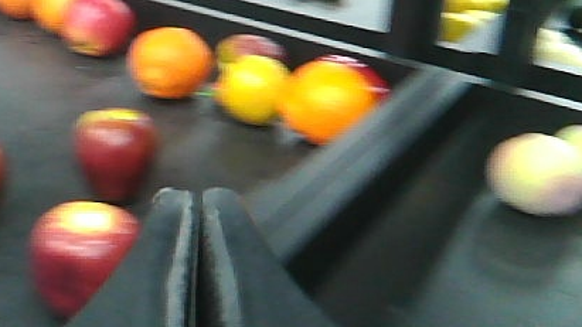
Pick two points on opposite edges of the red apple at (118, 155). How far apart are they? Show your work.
Actual span ≈ 6.9 cm
Opposite edges: (75, 155), (153, 155)
Apparent span = 153 - 75 = 78 px
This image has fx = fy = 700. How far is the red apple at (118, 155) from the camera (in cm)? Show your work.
Distance from the camera = focal length · actual span / apparent span = 700 · 6.9 / 78 = 61.9 cm
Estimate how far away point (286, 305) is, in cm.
8.2
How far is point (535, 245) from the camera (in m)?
0.63
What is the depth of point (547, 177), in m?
0.64
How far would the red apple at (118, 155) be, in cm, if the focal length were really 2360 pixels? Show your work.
Distance from the camera = focal length · actual span / apparent span = 2360 · 6.9 / 78 = 208.8 cm
